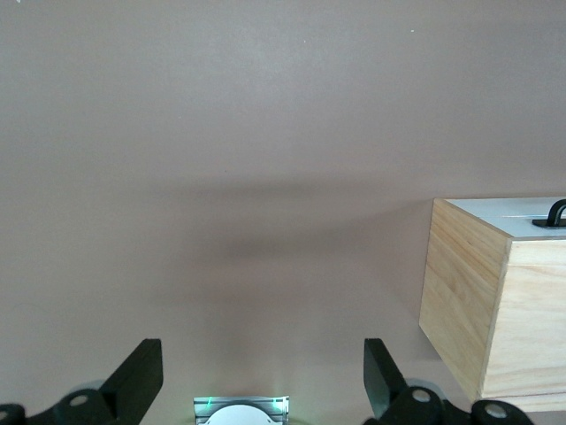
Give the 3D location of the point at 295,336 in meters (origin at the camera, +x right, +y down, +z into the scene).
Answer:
(0.020, 0.233, 0.668)

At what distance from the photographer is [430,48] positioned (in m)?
0.520

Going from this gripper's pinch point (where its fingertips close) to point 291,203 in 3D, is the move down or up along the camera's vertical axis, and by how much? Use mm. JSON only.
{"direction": "up", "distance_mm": 85}

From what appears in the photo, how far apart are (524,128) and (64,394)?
99.4cm

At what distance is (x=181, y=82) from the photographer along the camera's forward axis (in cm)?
52.1

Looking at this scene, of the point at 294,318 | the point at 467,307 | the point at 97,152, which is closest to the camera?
the point at 467,307

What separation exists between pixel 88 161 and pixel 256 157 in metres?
0.271

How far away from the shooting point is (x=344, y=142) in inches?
21.99

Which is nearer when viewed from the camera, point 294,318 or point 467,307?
point 467,307

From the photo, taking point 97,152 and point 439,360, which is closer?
point 97,152

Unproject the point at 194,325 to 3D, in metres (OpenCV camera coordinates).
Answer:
(-0.175, 0.208, 0.652)

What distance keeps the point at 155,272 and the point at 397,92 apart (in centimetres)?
51.2

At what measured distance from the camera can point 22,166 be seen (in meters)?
0.549

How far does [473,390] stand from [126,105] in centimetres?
66.3

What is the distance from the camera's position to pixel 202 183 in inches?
22.45

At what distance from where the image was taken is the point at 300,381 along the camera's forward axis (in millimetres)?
702

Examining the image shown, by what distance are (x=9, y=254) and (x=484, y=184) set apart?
2.743ft

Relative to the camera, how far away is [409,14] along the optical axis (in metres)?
0.504

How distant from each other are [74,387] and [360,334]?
0.584m

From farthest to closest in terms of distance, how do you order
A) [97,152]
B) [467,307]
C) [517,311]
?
[97,152] > [467,307] > [517,311]

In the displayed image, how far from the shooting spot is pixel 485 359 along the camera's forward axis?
0.452 m

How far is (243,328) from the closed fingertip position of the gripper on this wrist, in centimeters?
52.1

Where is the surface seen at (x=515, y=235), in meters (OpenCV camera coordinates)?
(0.277, 0.024, 0.411)

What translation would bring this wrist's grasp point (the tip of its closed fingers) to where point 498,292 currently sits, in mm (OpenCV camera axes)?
(275, 33, 259)

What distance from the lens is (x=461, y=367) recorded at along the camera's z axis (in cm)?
51.1

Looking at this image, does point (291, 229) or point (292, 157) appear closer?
point (292, 157)

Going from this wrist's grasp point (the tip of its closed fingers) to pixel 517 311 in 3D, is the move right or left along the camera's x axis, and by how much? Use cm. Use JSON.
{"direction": "right", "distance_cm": 30.0}
